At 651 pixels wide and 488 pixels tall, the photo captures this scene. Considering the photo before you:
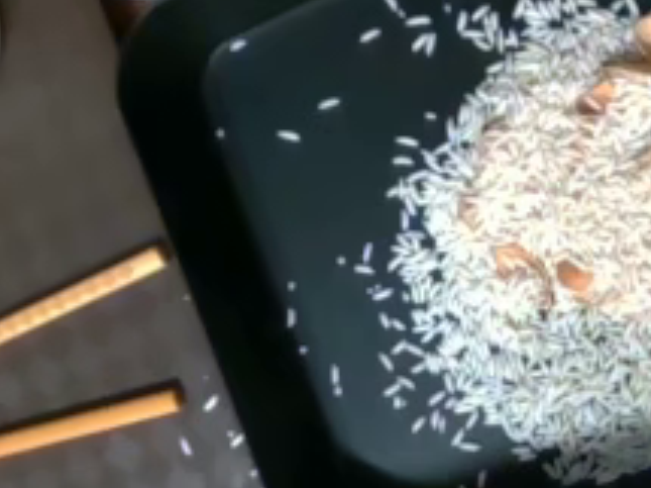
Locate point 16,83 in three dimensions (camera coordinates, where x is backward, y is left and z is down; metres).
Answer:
(-0.335, 0.107, -0.055)

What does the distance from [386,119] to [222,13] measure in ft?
0.195

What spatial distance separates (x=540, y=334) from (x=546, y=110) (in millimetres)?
66

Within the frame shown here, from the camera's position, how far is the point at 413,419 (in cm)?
30.9

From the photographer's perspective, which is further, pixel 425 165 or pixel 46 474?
pixel 46 474

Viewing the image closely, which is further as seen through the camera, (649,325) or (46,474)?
(46,474)

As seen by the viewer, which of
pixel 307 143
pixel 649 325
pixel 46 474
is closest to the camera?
pixel 649 325

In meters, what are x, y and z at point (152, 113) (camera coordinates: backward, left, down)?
(-0.302, 0.053, -0.040)

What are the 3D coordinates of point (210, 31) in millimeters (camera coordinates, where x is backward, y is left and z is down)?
(-303, 36, -66)

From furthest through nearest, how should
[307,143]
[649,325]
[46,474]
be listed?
[46,474]
[307,143]
[649,325]

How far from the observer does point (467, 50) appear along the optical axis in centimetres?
29.2

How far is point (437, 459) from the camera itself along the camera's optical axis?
1.012 feet

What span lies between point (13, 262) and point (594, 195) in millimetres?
197

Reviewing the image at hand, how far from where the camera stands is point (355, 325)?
311 mm

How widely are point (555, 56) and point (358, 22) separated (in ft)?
0.196

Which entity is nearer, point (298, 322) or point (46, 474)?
point (298, 322)

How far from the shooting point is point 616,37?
0.916 ft

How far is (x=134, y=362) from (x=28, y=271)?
0.050 meters

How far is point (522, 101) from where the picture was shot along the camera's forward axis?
28.8cm

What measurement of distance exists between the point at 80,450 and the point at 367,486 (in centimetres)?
10.3

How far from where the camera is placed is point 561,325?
0.292 m

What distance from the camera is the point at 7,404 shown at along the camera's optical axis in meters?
0.350

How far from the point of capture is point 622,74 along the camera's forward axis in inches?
10.99
